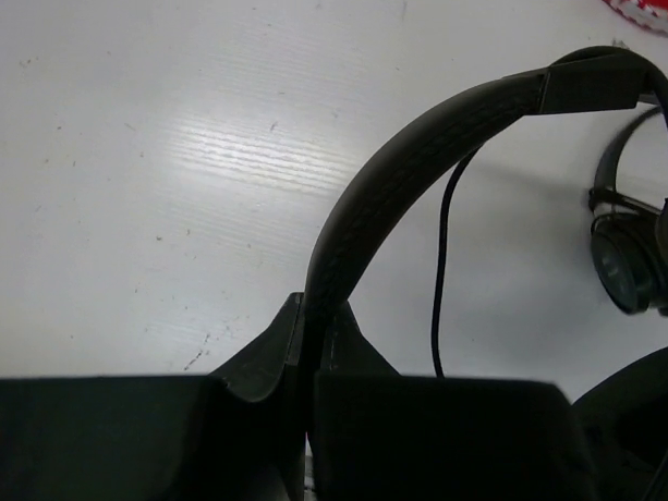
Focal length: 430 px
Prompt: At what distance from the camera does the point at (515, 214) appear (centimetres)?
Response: roughly 34 centimetres

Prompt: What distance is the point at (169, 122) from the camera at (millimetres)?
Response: roughly 340 millimetres

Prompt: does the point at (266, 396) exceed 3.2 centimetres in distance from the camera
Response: yep

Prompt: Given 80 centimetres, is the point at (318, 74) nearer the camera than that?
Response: yep

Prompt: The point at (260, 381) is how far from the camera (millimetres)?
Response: roughly 76 millimetres

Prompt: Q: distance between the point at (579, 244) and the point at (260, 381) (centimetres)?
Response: roughly 34 centimetres

